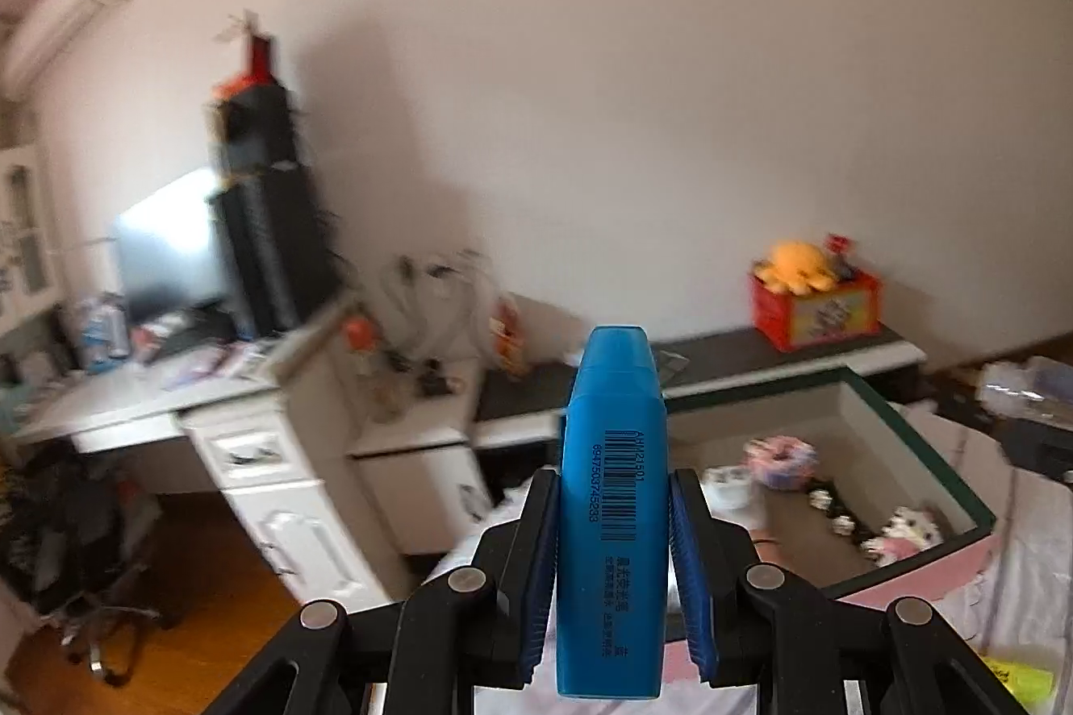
the upright blue plastic highlighter how wide
[centimetres] Just the number.
=> 2.4
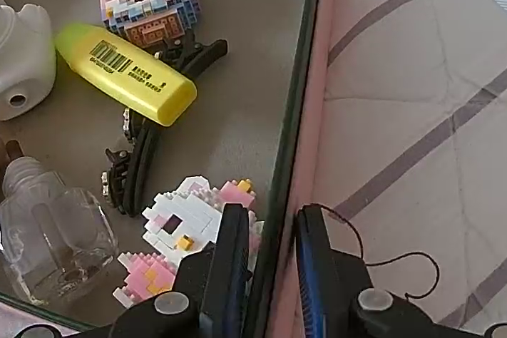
the yellow highlighter how wide
[centimetres] Just the number.
=> 2.4
